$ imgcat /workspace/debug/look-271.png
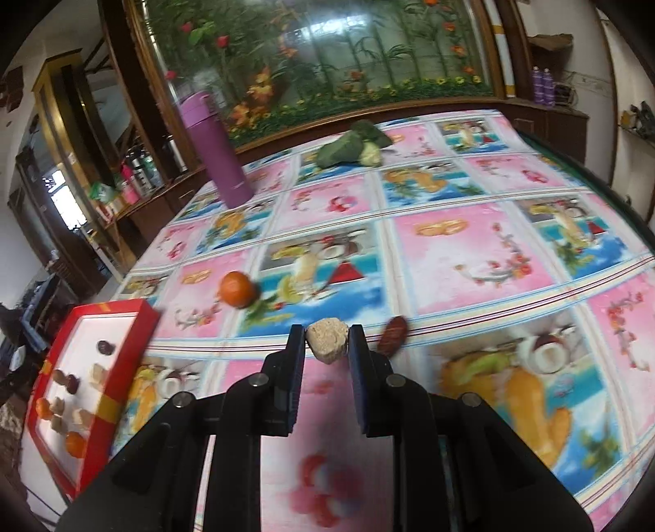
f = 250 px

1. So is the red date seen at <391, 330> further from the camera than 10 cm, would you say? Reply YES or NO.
YES
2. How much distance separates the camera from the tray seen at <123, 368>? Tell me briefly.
18.2 cm or so.
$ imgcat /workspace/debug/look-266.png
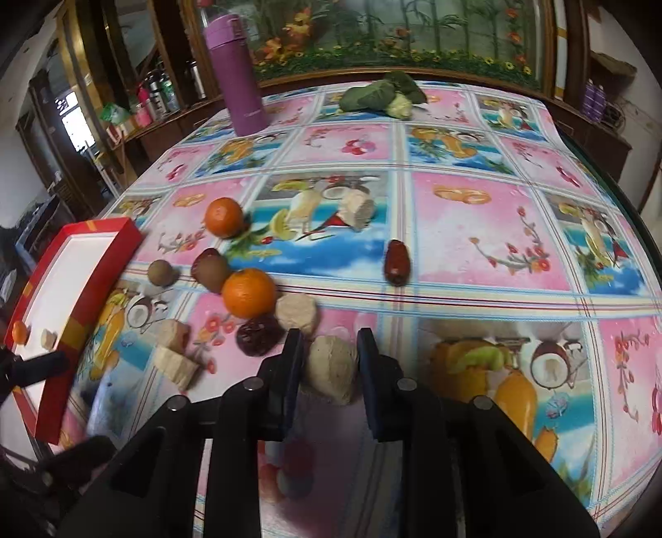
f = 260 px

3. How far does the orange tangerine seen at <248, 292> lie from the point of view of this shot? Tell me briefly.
13.2 cm, roughly.
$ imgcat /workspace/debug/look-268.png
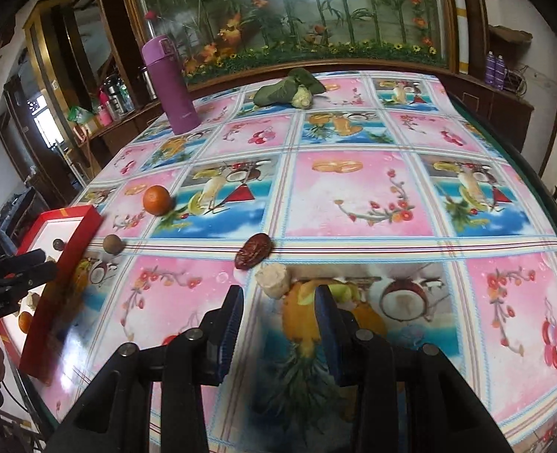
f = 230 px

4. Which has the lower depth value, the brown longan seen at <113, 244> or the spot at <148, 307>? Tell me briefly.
It looks like the spot at <148, 307> is nearer.
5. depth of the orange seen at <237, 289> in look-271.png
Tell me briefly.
Close to 21.2 cm.
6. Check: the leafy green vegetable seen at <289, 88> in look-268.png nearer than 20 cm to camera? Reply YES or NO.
NO
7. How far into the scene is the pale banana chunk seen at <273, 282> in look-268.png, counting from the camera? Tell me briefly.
The depth is 13.9 cm.
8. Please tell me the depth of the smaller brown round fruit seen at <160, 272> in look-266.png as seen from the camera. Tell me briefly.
16.8 cm, roughly.
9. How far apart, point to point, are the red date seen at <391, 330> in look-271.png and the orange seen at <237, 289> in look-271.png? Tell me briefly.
Estimated: 13.6 cm.
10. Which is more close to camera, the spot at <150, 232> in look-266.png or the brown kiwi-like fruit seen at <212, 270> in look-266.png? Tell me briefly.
It looks like the brown kiwi-like fruit seen at <212, 270> in look-266.png is nearer.
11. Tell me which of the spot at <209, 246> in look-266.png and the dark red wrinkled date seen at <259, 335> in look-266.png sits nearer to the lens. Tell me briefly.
Closer: the dark red wrinkled date seen at <259, 335> in look-266.png
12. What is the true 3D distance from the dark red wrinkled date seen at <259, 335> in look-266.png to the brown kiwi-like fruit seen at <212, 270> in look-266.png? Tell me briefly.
Best guess: 5.7 cm.
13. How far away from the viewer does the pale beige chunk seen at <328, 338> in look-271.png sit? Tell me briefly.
Approximately 12.1 cm.
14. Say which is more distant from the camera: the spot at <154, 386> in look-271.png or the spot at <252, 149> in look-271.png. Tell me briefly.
The spot at <252, 149> in look-271.png is deeper.
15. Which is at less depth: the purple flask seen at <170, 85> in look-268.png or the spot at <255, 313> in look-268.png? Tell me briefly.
The spot at <255, 313> in look-268.png is closer.
